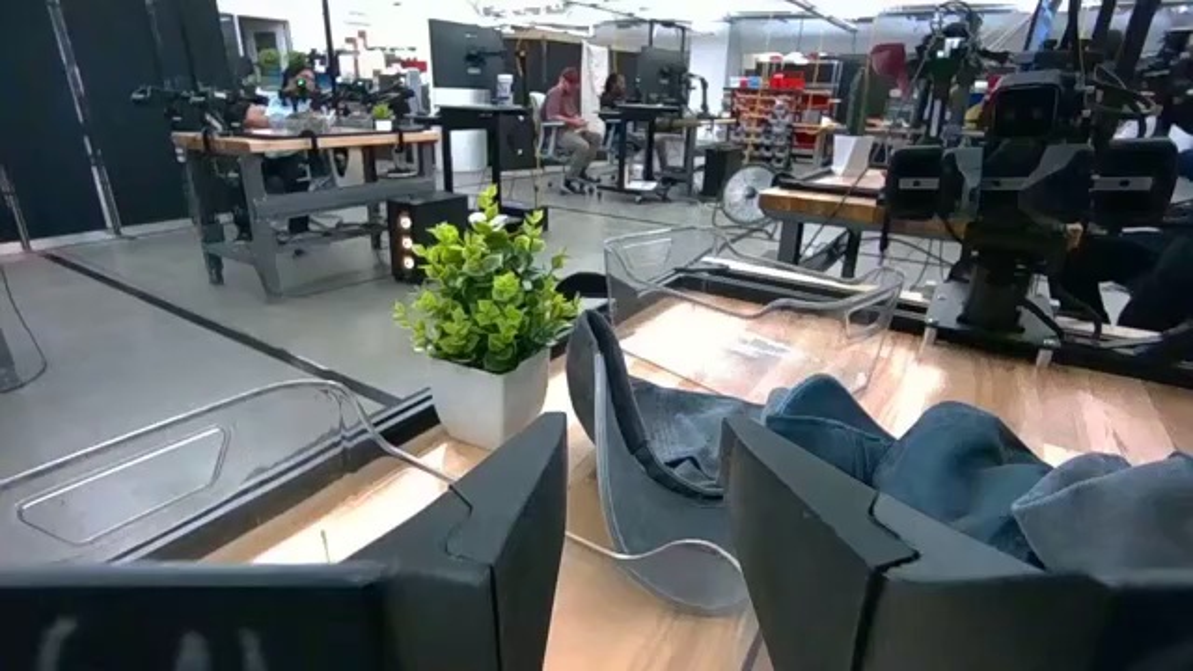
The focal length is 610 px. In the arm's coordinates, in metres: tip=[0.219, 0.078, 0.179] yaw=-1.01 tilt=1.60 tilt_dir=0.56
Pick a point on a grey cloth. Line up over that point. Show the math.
Grey cloth: pixel (1104, 515)
Going straight down, the gripper lands: below the picture
Offset right in the picture ~ 0.192 m
Offset up in the picture ~ 0.105 m
Picture right, in the arm's axes = (cos(yaw), sin(yaw)) = (cos(-1.01), sin(-1.01)) = (0.532, -0.847)
Picture up, in the arm's axes = (-sin(yaw), cos(yaw)) = (0.847, 0.532)
Move = offset right * picture right + offset up * picture up = 0.192 * (0.532, -0.847) + 0.105 * (0.847, 0.532) = (0.191, -0.107) m
Goal = tip + move = (0.219, 0.078) + (0.191, -0.107) = (0.410, -0.029) m
Length of the move = sqrt(0.191**2 + (-0.107)**2) = 0.219 m
Already lined up (within 0.02 m)? 0.219 >= 0.02, so no
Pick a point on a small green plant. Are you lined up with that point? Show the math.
Small green plant: pixel (491, 314)
Going straight down, the gripper lands: below the picture
Offset right in the picture ~ -0.079 m
Offset up in the picture ~ 0.277 m
Picture right, in the arm's axes = (cos(yaw), sin(yaw)) = (cos(-1.01), sin(-1.01)) = (0.532, -0.847)
Picture up, in the arm's axes = (-sin(yaw), cos(yaw)) = (0.847, 0.532)
Move = offset right * picture right + offset up * picture up = -0.079 * (0.532, -0.847) + 0.277 * (0.847, 0.532) = (0.193, 0.214) m
Goal = tip + move = (0.219, 0.078) + (0.193, 0.214) = (0.412, 0.292) m
Length of the move = sqrt(0.193**2 + 0.214**2) = 0.288 m
Lined up (within 0.02 m)? 0.288 >= 0.02, so no
